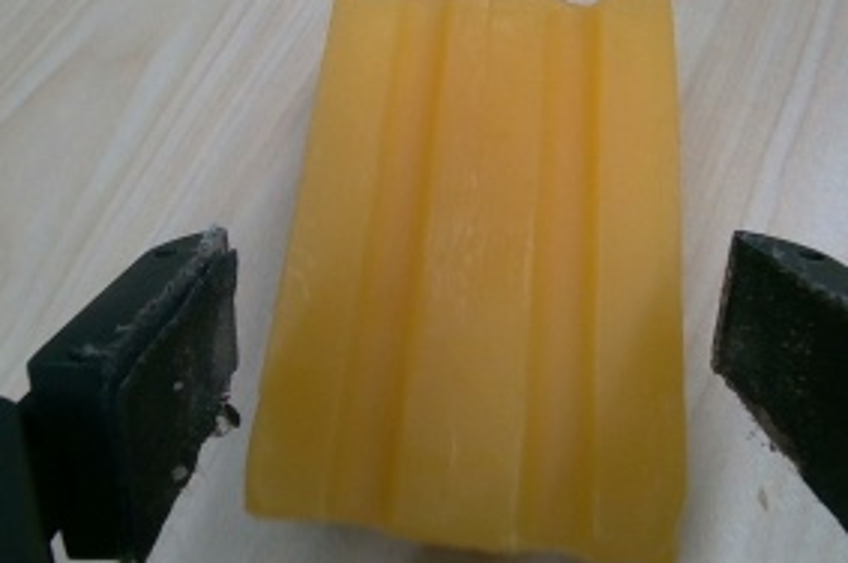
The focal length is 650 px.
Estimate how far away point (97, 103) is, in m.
0.173
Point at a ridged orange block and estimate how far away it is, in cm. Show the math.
Position in the image: (480, 274)
Edges: (286, 259), (681, 282)
Span in pixels = sqrt((681 - 286)^2 + (282 - 259)^2) = 396 px
Actual span: about 6.9 cm
Depth = focal length * actual span / span in pixels = 650 * 6.9 / 396 = 11.3 cm
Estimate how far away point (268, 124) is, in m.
0.166
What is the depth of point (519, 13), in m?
0.131
